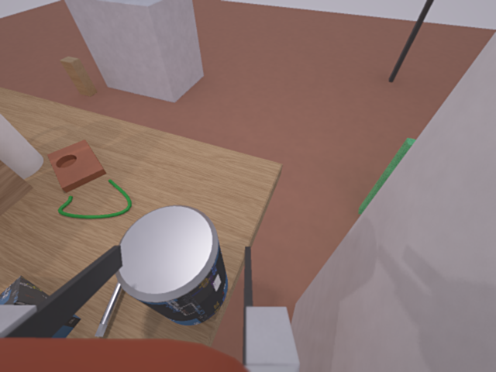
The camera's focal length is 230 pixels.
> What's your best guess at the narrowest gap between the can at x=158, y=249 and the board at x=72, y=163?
195 mm
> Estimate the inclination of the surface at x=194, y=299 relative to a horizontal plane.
90°
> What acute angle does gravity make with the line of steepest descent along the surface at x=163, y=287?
90°
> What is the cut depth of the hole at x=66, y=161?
10 mm
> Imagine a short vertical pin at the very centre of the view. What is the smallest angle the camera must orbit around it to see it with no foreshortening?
51°
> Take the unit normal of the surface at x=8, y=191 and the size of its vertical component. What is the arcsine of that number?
0°
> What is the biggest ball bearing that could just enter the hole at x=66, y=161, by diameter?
29 mm
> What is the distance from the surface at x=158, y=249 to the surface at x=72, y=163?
313 mm
